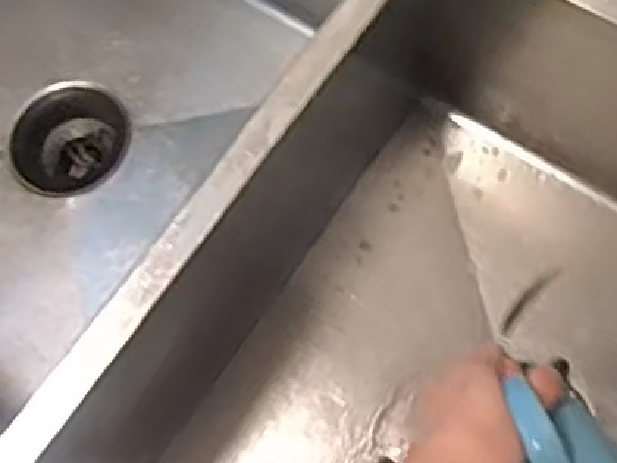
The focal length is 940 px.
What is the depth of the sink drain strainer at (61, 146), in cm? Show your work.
Edge pixels: (8, 138), (131, 138)
Actual size ~ 11.6 cm
Size in pixels = 131 - 8 = 123 px
Depth = focal length * actual size / size in pixels = 940 * 11.6 / 123 = 88.7 cm
